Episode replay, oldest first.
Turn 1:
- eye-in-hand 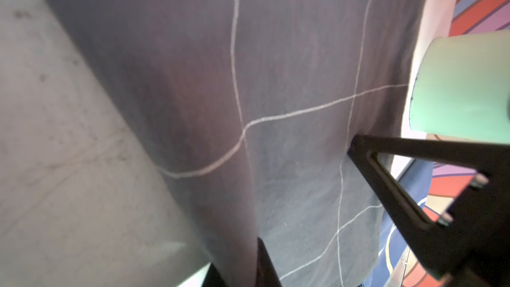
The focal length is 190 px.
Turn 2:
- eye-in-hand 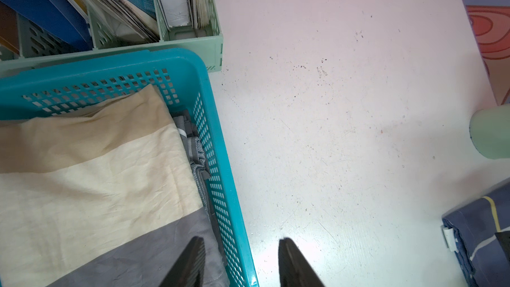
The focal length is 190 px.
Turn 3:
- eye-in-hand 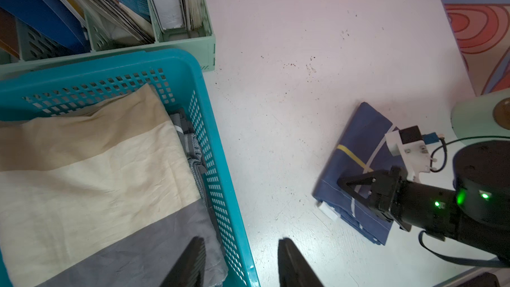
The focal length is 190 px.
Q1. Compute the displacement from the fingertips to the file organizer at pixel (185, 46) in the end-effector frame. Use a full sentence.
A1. The arm brings its fingertips to the file organizer at pixel (185, 46) by translating the gripper 7.8 centimetres to the left, 8.1 centimetres up and 24.0 centimetres forward.

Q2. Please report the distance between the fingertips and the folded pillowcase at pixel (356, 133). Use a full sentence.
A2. Measured from the fingertips, the folded pillowcase at pixel (356, 133) is 37.8 centimetres away.

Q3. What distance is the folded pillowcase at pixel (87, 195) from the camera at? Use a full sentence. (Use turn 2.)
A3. The distance from the camera to the folded pillowcase at pixel (87, 195) is 22.6 centimetres.

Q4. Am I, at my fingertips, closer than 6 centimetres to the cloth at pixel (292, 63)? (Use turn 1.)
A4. nope

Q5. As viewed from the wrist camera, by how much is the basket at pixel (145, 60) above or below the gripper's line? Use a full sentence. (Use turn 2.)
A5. For the arm to point straight at the basket at pixel (145, 60), its up/down shift in the gripper's own frame is 6.8 centimetres up.

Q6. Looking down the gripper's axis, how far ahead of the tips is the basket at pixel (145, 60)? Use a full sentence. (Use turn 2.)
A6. Moving straight along its axis, the tool tip reaches the level of the basket at pixel (145, 60) after 17.8 centimetres.

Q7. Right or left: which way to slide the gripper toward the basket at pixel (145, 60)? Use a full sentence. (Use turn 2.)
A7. For alignment with the basket at pixel (145, 60), the direction of travel is left.

